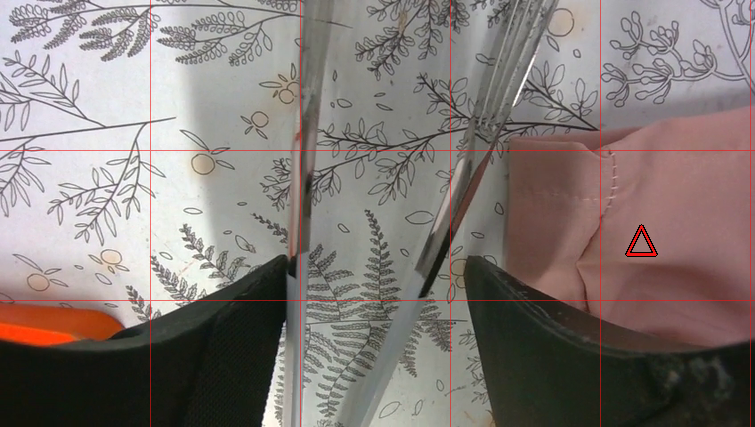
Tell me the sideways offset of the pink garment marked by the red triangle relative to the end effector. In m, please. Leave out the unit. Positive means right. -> 0.095
